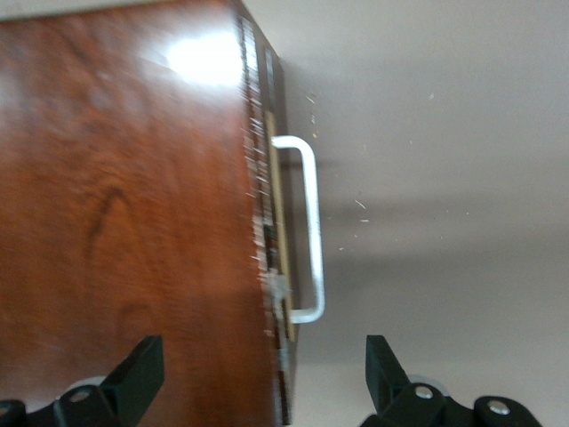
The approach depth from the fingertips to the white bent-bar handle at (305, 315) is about 0.175 m.
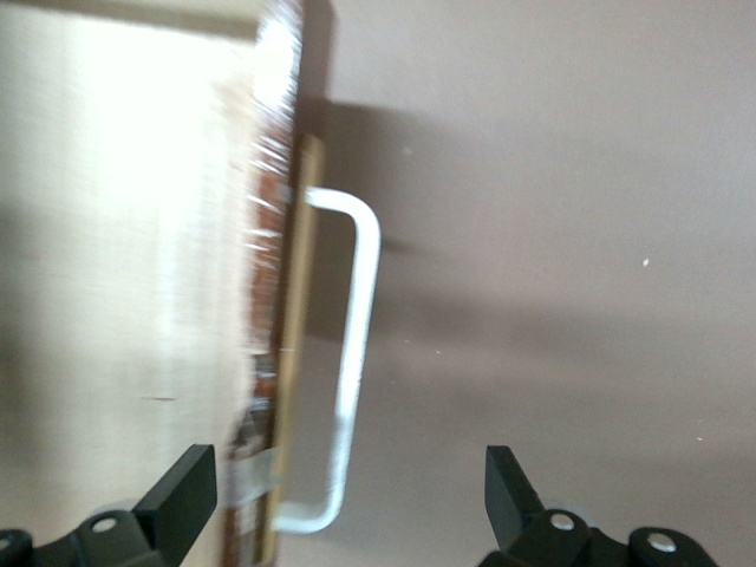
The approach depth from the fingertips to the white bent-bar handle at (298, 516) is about 0.056 m.
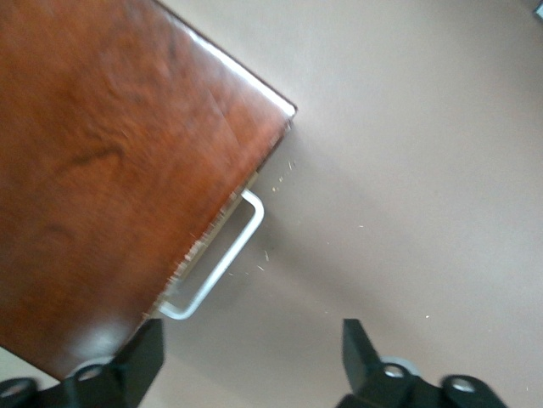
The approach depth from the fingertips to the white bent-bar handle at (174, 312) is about 0.219 m.
